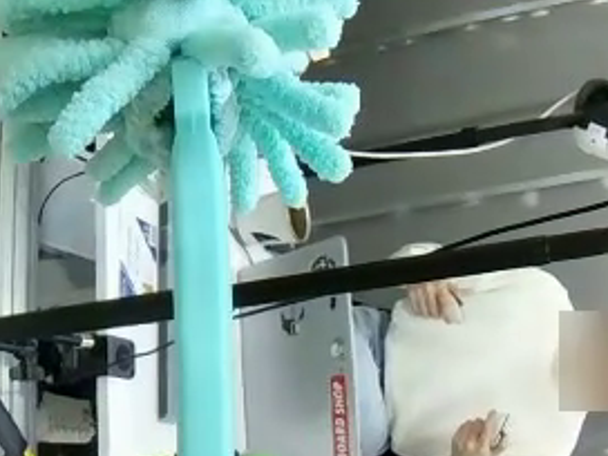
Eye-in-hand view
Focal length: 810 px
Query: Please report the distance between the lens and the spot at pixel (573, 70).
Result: 2623 mm
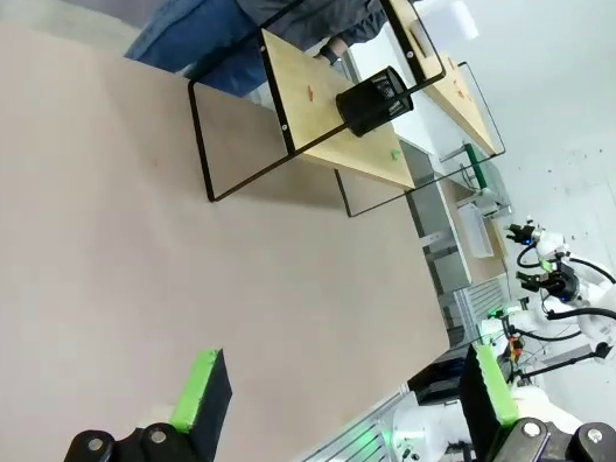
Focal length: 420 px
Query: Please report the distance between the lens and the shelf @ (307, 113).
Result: 566 mm
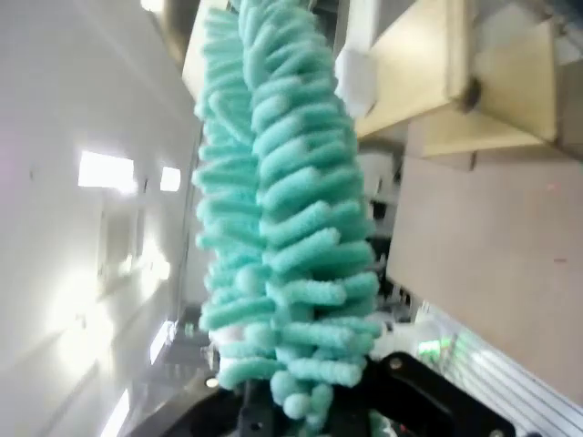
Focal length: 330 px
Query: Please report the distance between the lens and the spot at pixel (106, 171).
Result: 2414 mm
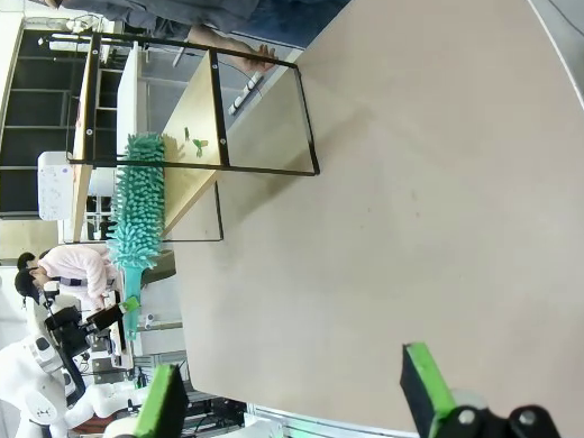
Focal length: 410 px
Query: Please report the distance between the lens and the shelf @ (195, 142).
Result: 608 mm
